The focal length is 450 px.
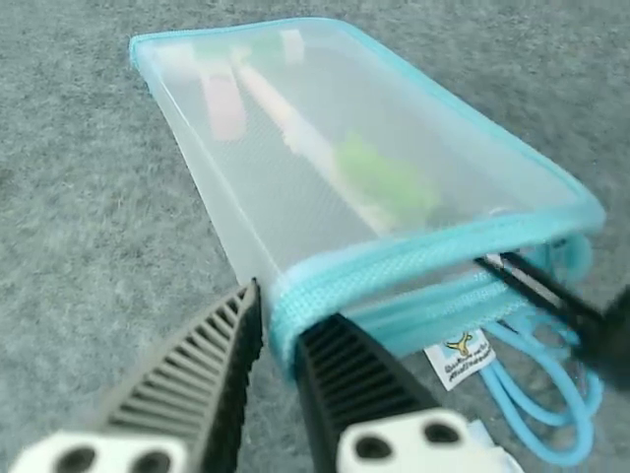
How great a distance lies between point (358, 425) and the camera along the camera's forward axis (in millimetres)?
79

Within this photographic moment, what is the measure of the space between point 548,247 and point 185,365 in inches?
4.71

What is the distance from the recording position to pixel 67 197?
0.185 metres

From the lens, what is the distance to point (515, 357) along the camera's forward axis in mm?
181

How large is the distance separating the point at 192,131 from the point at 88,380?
0.341 feet

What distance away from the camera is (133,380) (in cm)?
8.9

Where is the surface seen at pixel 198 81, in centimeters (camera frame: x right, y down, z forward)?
(-5.1, -7.1, 21.0)

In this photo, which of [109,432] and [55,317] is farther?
[55,317]

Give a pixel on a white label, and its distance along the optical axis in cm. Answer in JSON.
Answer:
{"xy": [455, 358], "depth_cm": 17.2}

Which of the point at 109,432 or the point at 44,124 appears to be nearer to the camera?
the point at 109,432

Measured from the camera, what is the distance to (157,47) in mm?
216

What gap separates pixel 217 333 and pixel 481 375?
117 mm

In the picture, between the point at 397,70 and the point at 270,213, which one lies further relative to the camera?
the point at 397,70

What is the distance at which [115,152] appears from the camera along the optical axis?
195 mm

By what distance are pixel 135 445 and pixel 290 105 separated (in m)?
0.171

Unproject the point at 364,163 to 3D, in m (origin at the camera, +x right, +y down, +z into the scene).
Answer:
(0.025, -0.031, 0.195)

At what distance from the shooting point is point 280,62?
229 millimetres

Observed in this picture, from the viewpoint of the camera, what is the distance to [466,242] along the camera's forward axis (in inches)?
4.91

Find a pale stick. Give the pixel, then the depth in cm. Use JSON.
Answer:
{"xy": [296, 133], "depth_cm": 20.1}
